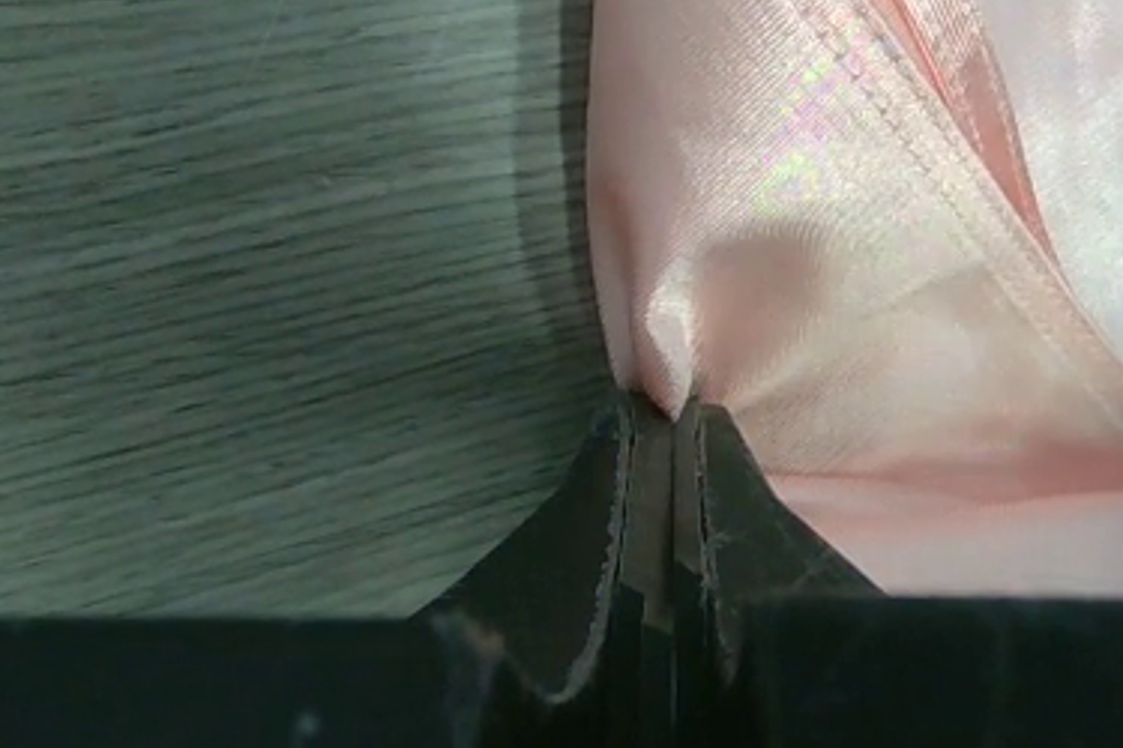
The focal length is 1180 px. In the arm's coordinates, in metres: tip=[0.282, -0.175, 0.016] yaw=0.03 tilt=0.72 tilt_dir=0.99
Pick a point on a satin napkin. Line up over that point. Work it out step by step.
Satin napkin: at (1121, 43)
Going straight down, the gripper lands at: (647, 408)
Error right in the image: about 0.077 m
Error up in the image: about 0.044 m
Image right, in the arm's axes = (cos(yaw), sin(yaw)) = (cos(0.03), sin(0.03)) = (1.000, 0.030)
Image up, in the arm's axes = (-sin(yaw), cos(yaw)) = (-0.030, 1.000)
Move = error right * image right + error up * image up = 0.077 * (1.000, 0.030) + 0.044 * (-0.030, 1.000) = (0.076, 0.046) m
Target = tip + move = (0.282, -0.175) + (0.076, 0.046) = (0.358, -0.129) m
Distance to move = sqrt(0.076^2 + 0.046^2) = 0.089 m
Lined up before the move (within 0.02 m)? 0.089 >= 0.02, so no
